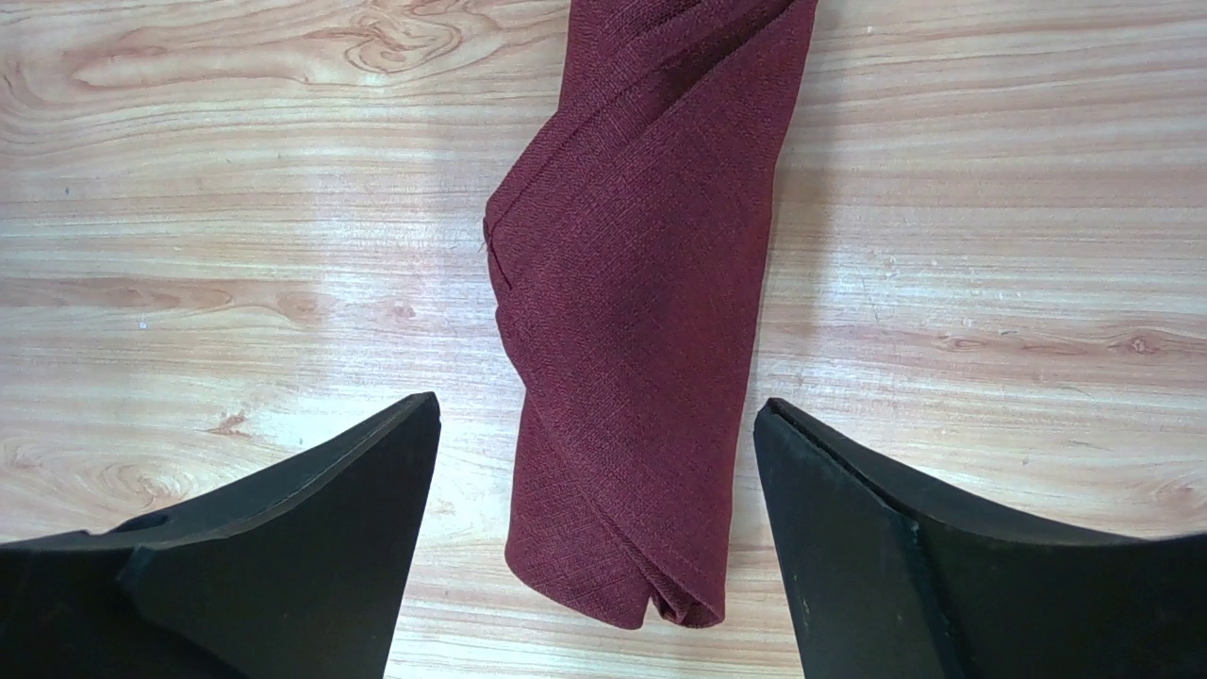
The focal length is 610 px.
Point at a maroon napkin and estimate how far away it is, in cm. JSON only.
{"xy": [630, 201], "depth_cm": 17.8}
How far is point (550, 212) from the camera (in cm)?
19.0
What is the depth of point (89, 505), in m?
0.315
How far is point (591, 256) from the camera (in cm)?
18.4
